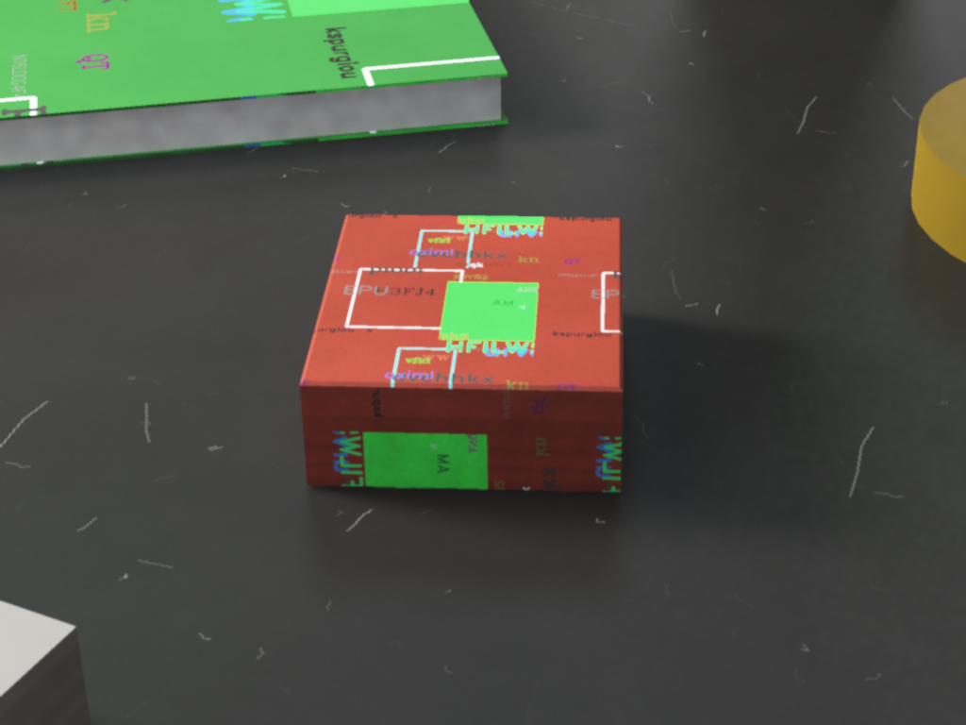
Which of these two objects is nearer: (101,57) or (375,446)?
(375,446)

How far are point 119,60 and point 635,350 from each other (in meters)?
0.223

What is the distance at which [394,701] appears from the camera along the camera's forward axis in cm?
37.5

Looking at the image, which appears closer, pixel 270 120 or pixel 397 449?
pixel 397 449

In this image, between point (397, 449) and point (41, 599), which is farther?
point (397, 449)

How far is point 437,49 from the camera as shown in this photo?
0.623m

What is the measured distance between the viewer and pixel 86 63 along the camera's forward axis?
617mm

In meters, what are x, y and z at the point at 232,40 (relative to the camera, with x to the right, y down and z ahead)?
(-0.082, -0.106, 0.633)

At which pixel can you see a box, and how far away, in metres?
[469,356], 0.433 metres

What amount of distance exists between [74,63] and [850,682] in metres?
0.351

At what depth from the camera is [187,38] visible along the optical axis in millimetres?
635

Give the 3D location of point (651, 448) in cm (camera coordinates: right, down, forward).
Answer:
(3.9, 2.0, 45.1)

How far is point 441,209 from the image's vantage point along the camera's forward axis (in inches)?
22.10

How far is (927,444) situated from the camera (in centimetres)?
45.1

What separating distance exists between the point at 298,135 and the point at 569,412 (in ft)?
0.694

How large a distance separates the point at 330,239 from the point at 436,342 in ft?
0.380

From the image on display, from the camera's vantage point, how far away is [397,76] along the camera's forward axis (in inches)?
23.76

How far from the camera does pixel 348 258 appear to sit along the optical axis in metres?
0.475
